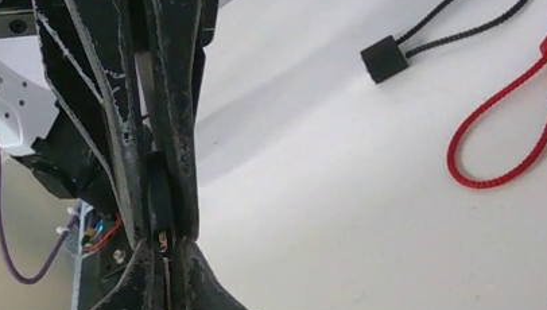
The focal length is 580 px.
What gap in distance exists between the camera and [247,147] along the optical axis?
589mm

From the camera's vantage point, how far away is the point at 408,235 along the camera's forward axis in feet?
1.44

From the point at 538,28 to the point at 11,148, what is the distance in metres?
0.45

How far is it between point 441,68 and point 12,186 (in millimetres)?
647

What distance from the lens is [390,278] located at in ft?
1.40

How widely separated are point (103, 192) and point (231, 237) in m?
0.16

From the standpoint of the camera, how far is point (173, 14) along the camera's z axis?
0.14 metres

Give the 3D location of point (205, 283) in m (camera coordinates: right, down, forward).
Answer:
(-0.013, 0.024, 0.106)

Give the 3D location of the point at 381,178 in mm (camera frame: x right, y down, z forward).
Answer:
(83, 19, 478)

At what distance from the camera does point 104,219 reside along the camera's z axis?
0.65 m

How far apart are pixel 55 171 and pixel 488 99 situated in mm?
377

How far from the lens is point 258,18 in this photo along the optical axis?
0.70m

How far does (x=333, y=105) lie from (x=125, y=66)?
16.54 inches

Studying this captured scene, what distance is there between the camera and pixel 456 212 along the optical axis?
428 millimetres

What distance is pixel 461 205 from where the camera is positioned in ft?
1.41

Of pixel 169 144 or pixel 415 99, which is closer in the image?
pixel 169 144

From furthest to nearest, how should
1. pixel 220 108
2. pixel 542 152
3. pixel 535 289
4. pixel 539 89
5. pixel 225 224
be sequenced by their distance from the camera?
pixel 220 108
pixel 225 224
pixel 539 89
pixel 542 152
pixel 535 289

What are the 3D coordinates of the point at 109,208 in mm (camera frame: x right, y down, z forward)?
(-180, 58, 616)

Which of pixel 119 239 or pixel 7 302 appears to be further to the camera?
pixel 7 302

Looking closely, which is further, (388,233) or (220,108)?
(220,108)

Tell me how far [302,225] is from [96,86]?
34.4 cm

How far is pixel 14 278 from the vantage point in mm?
702

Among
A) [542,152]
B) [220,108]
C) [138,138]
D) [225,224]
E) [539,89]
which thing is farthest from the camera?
[220,108]
